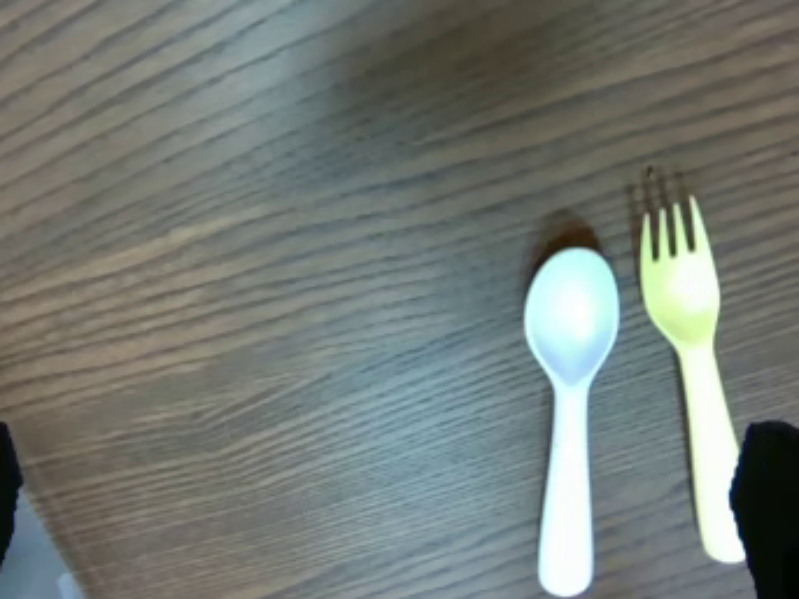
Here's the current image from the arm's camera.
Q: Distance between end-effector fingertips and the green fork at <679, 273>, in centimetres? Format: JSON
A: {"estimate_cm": 19.6}
